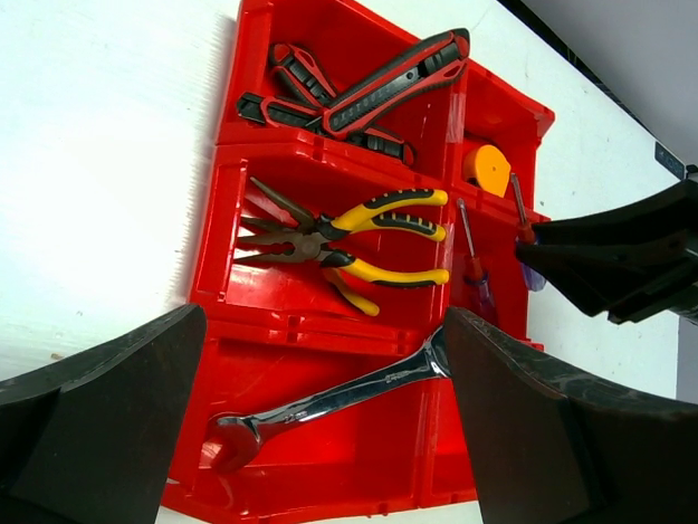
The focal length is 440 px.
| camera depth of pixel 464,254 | 42.4 cm |
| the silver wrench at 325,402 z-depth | 31.3 cm |
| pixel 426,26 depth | 46.9 cm |
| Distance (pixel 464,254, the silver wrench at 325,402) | 20.1 cm |
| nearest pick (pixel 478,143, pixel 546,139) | pixel 478,143 |
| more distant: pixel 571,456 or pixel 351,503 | pixel 351,503 |
